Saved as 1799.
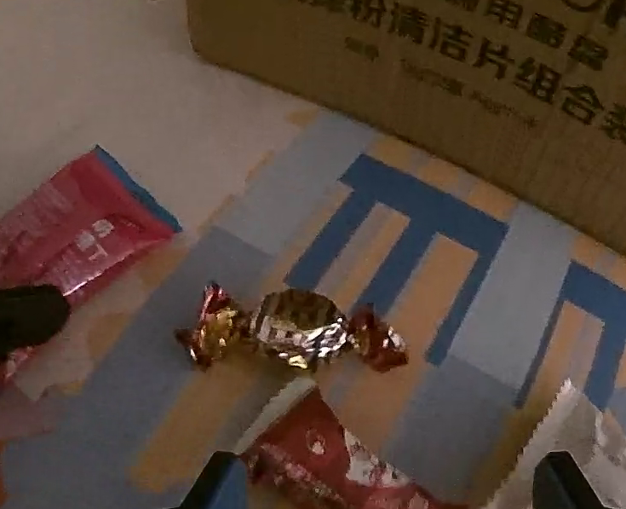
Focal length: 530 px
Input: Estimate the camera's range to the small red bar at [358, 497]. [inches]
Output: 4.4 inches.
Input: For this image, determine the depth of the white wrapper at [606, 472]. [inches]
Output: 4.2 inches.
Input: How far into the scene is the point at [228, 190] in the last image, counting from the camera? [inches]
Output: 7.4 inches.
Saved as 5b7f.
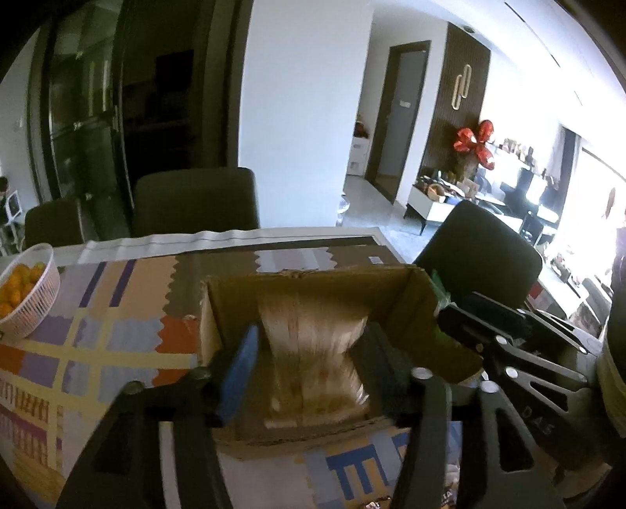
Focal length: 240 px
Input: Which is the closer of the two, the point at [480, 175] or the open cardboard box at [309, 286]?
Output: The open cardboard box at [309, 286].
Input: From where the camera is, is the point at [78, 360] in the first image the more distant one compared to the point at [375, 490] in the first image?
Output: Yep.
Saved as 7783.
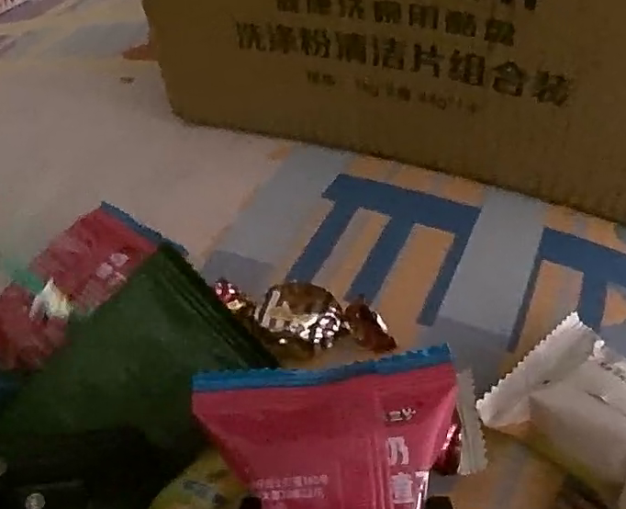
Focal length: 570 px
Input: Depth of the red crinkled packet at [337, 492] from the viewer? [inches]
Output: 3.9 inches.
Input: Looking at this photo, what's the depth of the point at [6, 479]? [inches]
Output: 3.9 inches.
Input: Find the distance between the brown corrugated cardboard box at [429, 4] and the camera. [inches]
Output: 7.1 inches.
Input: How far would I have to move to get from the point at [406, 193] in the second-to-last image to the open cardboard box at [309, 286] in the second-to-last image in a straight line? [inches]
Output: 102.1 inches.
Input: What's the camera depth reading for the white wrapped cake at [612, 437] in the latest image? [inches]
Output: 4.7 inches.
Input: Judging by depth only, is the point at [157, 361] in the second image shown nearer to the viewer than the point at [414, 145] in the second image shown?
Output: Yep.
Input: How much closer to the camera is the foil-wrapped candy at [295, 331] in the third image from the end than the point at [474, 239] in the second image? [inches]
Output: 19.0 inches.
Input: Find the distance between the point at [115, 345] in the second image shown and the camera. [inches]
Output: 10.7 inches.
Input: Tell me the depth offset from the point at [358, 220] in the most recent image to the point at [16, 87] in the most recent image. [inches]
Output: 6.2 inches.
